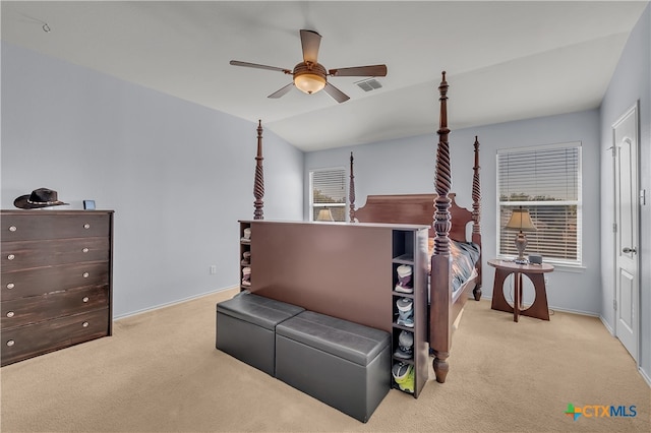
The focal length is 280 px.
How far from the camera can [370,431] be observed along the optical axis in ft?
5.26

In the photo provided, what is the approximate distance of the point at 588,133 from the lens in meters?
3.44

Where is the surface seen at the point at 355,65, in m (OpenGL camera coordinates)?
(0.31, 1.54, -2.86)

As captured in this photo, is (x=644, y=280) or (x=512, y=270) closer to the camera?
(x=644, y=280)

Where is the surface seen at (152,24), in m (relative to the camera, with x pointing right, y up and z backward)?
(-1.44, 1.60, -2.34)

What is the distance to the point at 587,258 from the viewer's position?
3463 millimetres

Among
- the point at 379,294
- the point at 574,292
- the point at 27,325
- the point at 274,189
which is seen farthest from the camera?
the point at 274,189

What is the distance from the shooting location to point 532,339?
2781 mm

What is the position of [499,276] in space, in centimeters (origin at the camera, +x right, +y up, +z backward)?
(222, -77, -358)

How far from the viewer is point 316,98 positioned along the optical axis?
12.3 ft

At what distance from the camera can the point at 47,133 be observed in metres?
2.75

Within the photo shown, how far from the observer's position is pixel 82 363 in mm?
2326

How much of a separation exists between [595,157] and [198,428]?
479cm

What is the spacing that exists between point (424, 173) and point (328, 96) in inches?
77.2

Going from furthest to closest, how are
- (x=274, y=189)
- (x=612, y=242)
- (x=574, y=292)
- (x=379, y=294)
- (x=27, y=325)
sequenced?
(x=274, y=189) → (x=574, y=292) → (x=612, y=242) → (x=27, y=325) → (x=379, y=294)

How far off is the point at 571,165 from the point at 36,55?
5998 millimetres

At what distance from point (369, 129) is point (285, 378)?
12.4 feet

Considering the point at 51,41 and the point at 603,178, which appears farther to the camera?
the point at 603,178

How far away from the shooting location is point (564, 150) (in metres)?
3.60

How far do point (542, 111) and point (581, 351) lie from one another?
2763 mm

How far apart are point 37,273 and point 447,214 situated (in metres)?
3.43

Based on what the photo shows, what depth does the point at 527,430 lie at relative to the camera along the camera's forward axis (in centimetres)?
162

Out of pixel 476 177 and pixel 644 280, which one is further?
pixel 476 177
